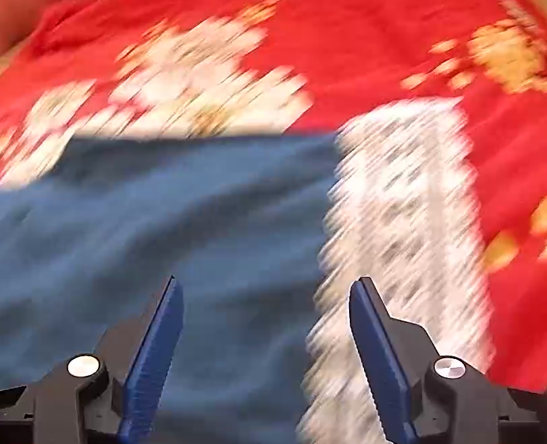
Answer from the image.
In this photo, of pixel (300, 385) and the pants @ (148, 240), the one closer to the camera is pixel (300, 385).
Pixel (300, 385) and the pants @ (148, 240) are 128 mm apart.
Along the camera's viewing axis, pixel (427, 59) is 296 mm out.
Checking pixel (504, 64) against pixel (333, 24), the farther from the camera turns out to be pixel (333, 24).
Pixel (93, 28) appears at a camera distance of 579 mm.
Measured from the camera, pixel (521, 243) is 175 mm away.
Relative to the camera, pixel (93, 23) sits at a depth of 581 mm.
